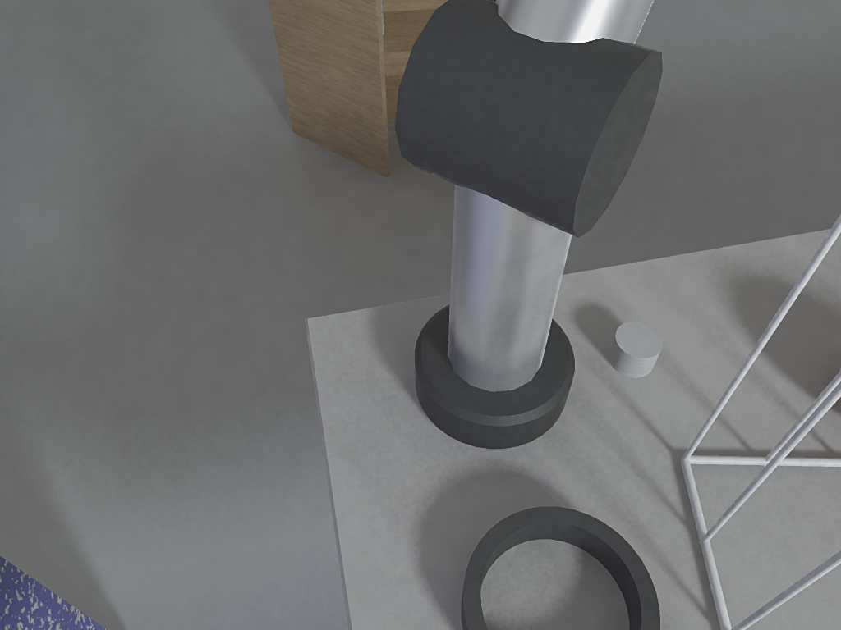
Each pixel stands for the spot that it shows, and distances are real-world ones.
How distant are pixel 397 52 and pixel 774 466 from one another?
1.525 metres

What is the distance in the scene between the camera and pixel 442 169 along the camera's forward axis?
10.54 inches

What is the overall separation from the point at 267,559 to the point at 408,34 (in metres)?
1.274

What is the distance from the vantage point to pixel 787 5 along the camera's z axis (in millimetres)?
2162

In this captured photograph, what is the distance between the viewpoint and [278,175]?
164.0cm

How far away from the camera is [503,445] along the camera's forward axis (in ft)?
1.267

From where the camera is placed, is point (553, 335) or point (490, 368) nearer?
point (490, 368)

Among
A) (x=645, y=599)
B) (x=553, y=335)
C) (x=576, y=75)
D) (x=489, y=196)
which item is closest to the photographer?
(x=576, y=75)

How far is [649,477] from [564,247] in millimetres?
160

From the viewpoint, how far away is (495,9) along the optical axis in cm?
25.0

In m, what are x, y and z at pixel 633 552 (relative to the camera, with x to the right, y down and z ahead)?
(0.106, 0.118, 0.331)

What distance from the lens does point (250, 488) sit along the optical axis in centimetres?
112.3

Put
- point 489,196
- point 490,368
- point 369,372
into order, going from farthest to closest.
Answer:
point 369,372 > point 490,368 > point 489,196

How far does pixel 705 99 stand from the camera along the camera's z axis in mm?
1830

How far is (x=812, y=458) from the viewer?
382mm

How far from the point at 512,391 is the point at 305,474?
0.833 meters

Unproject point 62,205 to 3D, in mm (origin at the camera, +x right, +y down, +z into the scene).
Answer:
(-851, -260, 1575)

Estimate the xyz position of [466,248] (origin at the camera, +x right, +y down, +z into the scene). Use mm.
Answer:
(21, -30, 304)

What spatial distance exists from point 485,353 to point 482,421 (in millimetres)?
42

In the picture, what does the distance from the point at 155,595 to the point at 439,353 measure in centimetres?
85.0

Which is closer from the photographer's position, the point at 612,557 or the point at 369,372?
the point at 612,557

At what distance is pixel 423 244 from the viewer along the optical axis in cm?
148.4
